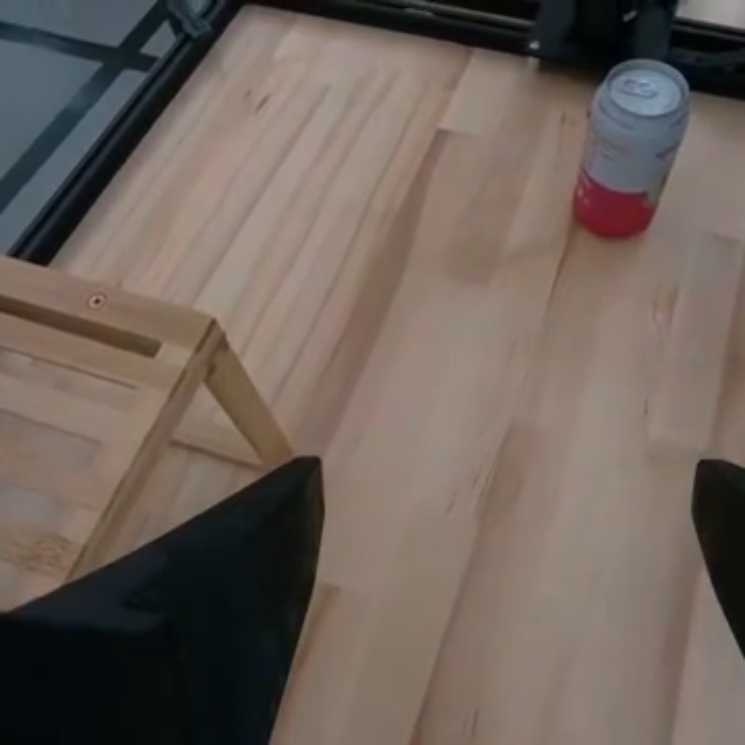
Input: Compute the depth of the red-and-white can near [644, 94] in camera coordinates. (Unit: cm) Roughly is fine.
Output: 44 cm
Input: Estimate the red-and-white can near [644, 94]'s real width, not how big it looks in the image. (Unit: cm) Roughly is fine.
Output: 6 cm
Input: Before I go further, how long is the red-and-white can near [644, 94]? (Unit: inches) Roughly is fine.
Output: 5 in
